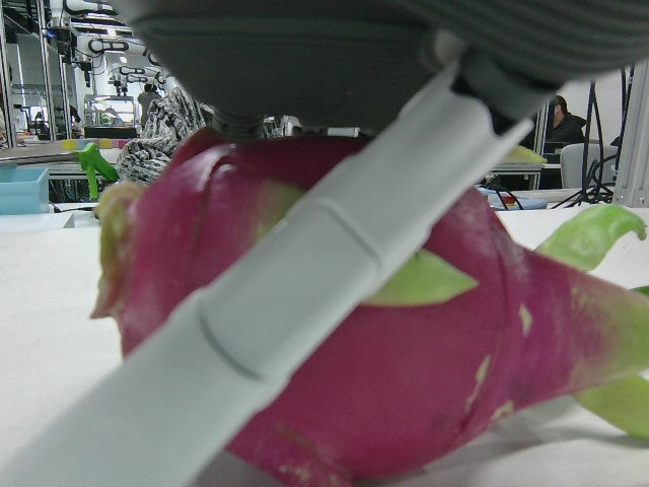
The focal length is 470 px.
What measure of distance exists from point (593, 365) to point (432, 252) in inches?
2.33

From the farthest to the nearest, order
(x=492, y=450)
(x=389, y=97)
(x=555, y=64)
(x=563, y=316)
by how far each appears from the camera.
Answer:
(x=492, y=450) > (x=563, y=316) > (x=389, y=97) > (x=555, y=64)

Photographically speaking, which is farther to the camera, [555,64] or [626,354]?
[626,354]

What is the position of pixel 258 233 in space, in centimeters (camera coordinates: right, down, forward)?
(-1.4, -0.2, 9.8)

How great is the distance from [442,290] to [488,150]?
0.039 metres

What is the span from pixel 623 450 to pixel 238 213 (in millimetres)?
151

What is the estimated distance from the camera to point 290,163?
0.336ft

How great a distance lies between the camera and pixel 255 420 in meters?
0.107

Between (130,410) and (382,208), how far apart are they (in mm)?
45

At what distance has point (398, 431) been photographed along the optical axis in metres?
0.108

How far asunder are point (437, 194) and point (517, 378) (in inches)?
2.61

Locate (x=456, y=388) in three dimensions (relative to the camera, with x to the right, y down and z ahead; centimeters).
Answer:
(3.0, 3.3, 10.7)

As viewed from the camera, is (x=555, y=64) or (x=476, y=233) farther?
(x=476, y=233)

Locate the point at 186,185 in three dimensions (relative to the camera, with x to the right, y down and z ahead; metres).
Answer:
(-0.032, -0.013, 0.108)

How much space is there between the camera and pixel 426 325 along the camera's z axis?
0.104m

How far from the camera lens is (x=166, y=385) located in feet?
0.216

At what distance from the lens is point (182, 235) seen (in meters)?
0.105

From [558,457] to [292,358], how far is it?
0.416ft

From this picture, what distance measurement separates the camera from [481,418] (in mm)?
112

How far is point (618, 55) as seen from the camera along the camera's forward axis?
0.205 feet

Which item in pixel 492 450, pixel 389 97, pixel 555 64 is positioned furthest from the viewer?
pixel 492 450

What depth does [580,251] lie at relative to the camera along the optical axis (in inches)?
7.33
